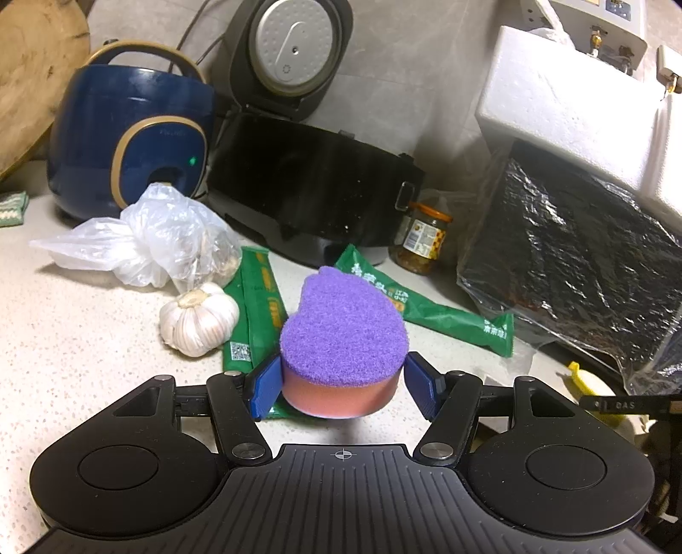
The actual distance between the point at column 123, row 155 and the point at column 474, row 62 is close to 76.6 centimeters.
Between the black cooker at column 316, row 188 and the jar at column 423, row 239, the object deeper in the scene is the jar.
The Euclidean distance from the black cooker at column 316, row 188 to the jar at column 423, row 239 measures 23.5 centimeters.
